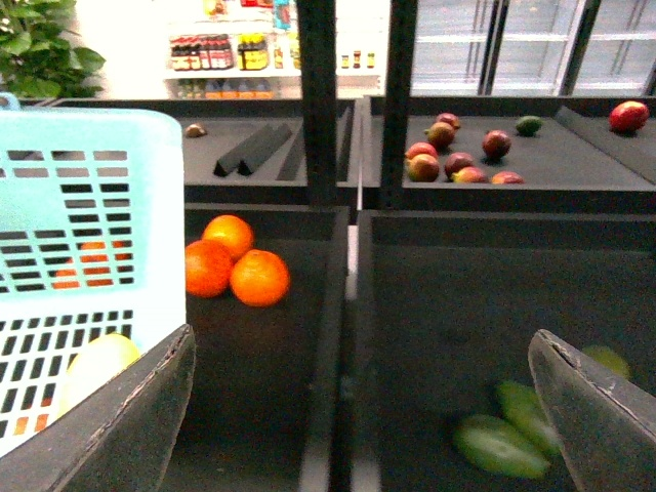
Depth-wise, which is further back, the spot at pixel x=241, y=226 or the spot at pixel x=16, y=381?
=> spot at pixel x=241, y=226
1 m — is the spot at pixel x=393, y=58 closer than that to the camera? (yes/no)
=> Yes
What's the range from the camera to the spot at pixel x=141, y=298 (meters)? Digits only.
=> 0.432
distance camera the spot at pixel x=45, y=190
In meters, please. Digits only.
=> 0.343
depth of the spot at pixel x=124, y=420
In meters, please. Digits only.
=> 0.071
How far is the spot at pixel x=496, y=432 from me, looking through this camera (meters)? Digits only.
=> 0.434
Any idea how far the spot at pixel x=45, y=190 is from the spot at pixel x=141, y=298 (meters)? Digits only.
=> 0.142
